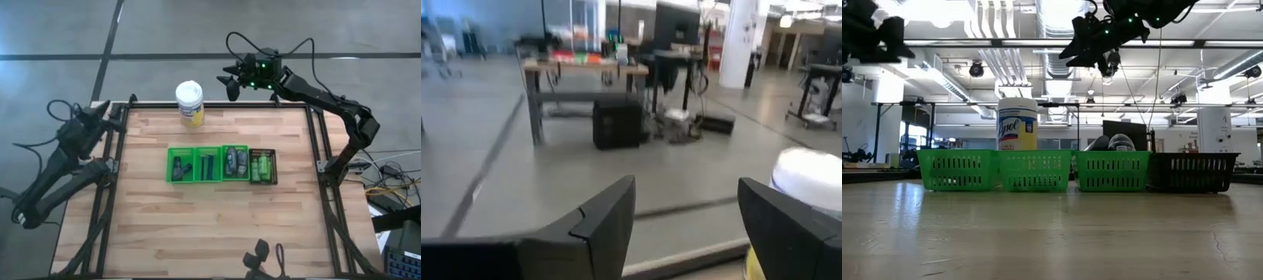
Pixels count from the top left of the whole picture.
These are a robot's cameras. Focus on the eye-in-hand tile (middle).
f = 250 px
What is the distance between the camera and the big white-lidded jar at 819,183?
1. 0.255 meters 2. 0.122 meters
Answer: 1
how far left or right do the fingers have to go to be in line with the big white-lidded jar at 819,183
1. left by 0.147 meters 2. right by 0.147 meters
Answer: 2
